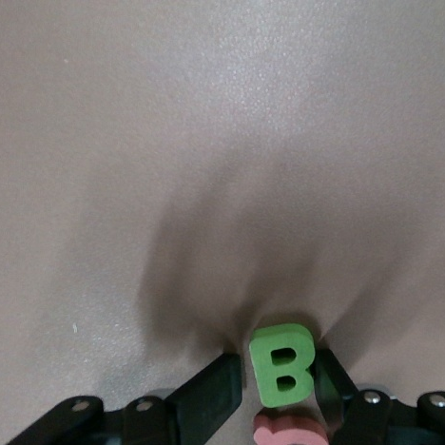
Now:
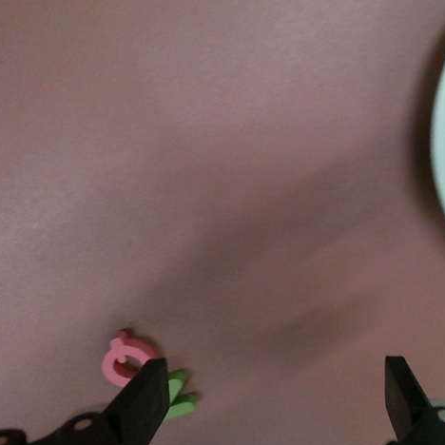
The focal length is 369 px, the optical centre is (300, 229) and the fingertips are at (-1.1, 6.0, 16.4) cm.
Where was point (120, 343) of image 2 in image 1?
[266, 433]
